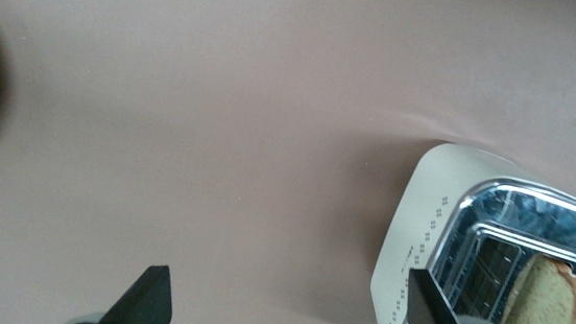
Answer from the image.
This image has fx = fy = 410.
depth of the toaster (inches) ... 14.6
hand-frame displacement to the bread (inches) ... right 8.4; down 4.6; forward 6.8
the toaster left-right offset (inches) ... right 5.0
